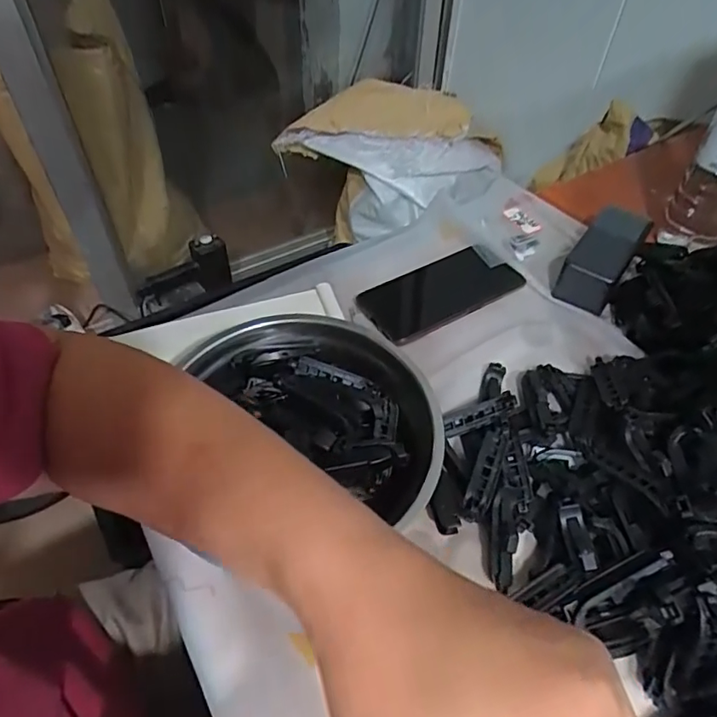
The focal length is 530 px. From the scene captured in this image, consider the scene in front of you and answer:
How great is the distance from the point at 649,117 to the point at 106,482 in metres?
1.039

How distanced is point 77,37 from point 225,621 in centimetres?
107.2

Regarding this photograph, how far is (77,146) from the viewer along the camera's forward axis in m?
1.014

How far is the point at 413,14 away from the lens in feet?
3.653

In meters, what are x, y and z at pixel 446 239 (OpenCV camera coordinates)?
(0.097, -0.131, 0.589)

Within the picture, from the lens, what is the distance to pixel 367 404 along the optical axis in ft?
1.290

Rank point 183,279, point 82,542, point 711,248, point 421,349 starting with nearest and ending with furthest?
point 421,349 < point 711,248 < point 82,542 < point 183,279

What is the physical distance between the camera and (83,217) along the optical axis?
1124 millimetres

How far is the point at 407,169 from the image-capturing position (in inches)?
42.88

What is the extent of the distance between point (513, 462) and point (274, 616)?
204 millimetres

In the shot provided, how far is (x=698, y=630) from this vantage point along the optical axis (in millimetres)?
308

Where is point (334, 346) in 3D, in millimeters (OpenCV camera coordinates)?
(-20, -10, 442)

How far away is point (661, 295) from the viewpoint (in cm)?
50.8

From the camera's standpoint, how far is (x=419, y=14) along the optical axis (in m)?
1.105

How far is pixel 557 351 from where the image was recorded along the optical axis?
1.645 feet

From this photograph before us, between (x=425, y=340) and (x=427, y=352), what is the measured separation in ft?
0.062

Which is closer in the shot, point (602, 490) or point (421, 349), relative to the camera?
point (602, 490)

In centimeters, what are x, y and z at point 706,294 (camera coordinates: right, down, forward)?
(33.6, -6.2, 51.7)

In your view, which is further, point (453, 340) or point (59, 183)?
point (59, 183)

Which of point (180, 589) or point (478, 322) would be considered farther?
point (478, 322)

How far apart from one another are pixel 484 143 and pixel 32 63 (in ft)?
2.829

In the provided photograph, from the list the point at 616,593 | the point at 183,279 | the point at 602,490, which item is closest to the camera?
the point at 616,593

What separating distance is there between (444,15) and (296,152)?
40.8 cm
